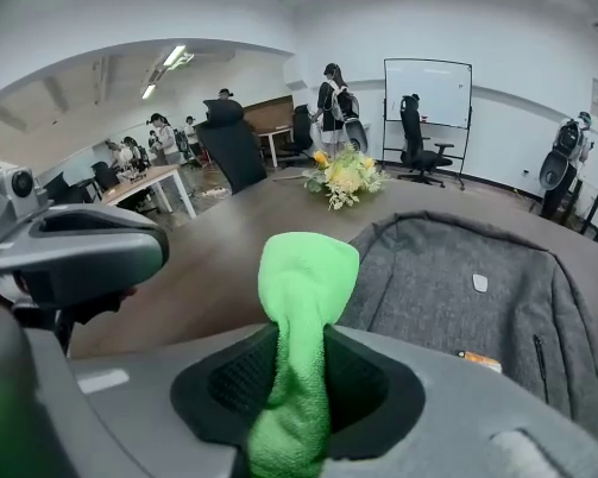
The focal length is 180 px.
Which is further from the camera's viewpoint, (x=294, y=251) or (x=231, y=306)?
(x=231, y=306)

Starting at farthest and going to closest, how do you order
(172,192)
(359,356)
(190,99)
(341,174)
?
(190,99)
(172,192)
(341,174)
(359,356)

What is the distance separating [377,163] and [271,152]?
6.949 ft

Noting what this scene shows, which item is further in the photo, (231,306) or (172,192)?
(172,192)

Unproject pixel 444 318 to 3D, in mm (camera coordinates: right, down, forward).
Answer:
(139, 77, 136)

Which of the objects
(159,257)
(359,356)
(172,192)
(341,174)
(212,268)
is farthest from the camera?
(172,192)

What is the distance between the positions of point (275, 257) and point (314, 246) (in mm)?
27

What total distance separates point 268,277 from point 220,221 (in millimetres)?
333

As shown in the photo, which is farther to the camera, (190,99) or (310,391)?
(190,99)

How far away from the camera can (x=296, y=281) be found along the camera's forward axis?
104mm

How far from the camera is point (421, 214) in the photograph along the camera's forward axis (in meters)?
0.212

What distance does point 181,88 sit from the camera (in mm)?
4115

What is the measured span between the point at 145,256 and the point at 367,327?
165mm

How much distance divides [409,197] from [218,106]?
112.2 centimetres

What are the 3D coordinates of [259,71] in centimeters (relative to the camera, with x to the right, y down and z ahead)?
(-85.4, -356.4, 296.1)

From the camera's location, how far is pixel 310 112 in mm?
2958

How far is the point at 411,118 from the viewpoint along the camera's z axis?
1523 millimetres

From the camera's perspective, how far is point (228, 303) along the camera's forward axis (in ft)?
0.703

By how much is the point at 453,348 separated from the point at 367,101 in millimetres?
3468

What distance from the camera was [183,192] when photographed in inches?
66.83

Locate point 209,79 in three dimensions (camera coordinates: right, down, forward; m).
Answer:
(-2.397, -4.251, 3.542)

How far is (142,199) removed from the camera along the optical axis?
2.313 meters

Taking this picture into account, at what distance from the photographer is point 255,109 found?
3638 mm
